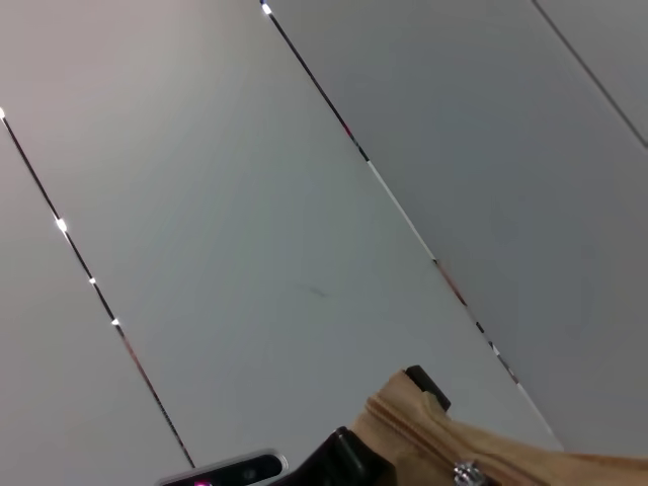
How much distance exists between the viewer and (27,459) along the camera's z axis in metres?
0.714

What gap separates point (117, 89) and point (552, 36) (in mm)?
588

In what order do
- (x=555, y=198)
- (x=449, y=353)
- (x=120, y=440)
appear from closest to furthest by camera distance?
(x=555, y=198) → (x=120, y=440) → (x=449, y=353)

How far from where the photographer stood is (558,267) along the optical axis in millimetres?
687

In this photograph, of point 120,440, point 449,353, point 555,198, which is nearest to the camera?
point 555,198

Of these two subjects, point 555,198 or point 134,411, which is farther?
point 134,411

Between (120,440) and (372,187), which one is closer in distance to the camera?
(120,440)

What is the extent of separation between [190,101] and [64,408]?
0.441 m

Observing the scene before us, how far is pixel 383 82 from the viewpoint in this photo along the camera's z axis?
2.625ft

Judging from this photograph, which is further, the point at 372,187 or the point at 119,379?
the point at 372,187

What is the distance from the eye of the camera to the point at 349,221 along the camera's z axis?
860 millimetres

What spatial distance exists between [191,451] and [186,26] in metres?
0.601

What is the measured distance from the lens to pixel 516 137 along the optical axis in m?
0.659

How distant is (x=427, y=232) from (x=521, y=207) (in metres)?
0.174

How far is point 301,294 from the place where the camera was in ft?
2.689

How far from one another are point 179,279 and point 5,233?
0.226 metres

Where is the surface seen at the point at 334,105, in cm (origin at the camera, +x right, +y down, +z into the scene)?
(0.5, -20.2, 89.5)

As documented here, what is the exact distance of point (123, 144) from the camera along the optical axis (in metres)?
0.850

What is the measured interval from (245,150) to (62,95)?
0.863 feet

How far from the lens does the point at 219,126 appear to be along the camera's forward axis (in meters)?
0.877

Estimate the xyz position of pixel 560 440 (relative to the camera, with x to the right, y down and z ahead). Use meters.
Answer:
(0.298, 0.255, 0.803)

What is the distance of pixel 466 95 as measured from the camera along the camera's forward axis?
694 millimetres

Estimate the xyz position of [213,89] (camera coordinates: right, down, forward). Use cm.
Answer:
(-17.1, -22.5, 89.3)
